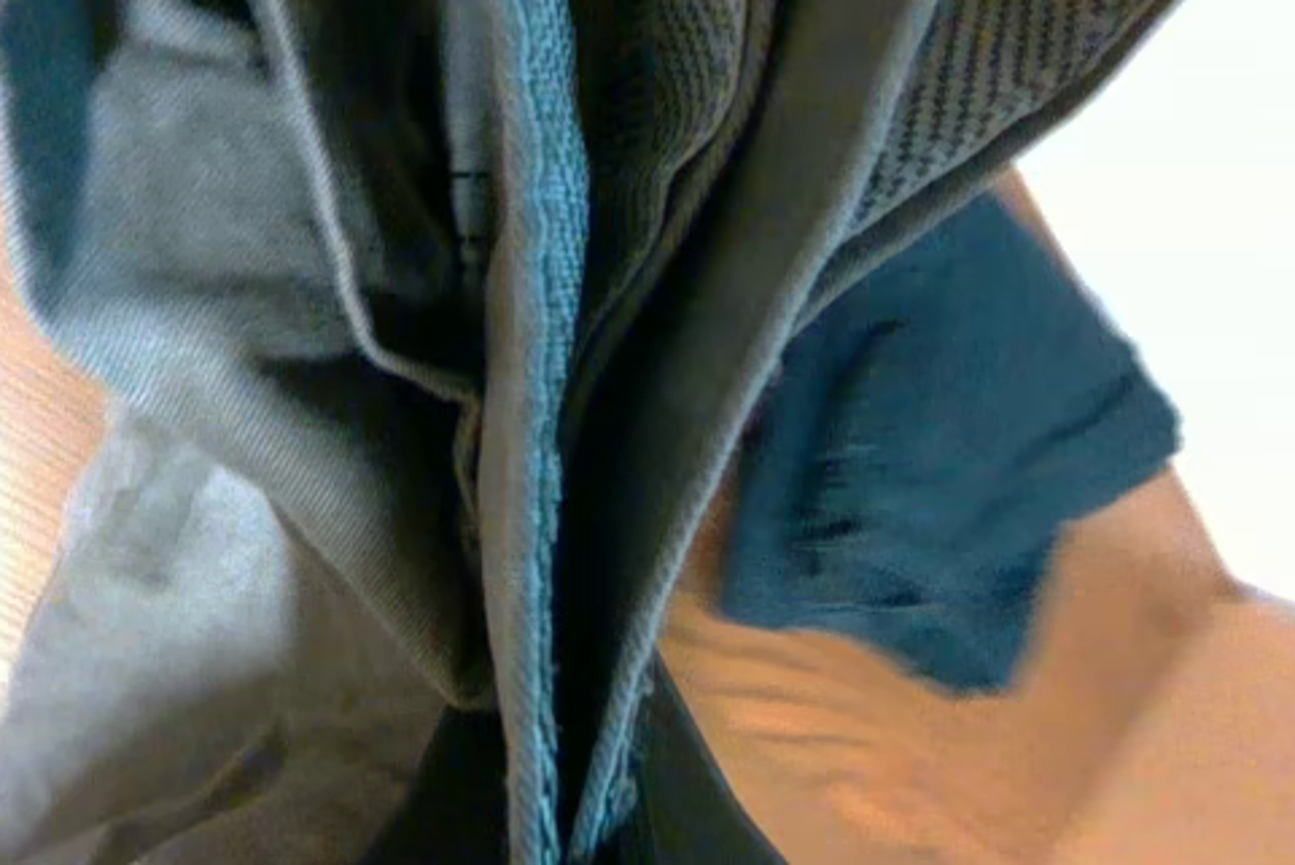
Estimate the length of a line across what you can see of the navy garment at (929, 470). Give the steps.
True span ~ 23.0 cm
Edge pixels: (818, 626), (1068, 278)
Apparent span = sqrt((1068 - 818)**2 + (626 - 278)**2) = 428 px
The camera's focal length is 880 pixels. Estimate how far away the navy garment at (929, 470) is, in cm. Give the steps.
Depth = focal length * true span / apparent span = 880 * 23.0 / 428 = 47.3 cm
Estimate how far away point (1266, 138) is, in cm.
38.6
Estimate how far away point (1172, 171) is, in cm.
43.3
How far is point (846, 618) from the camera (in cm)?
46.1
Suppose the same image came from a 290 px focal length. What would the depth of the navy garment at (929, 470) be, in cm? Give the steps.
Depth = focal length * true span / apparent span = 290 * 23.0 / 428 = 15.6 cm
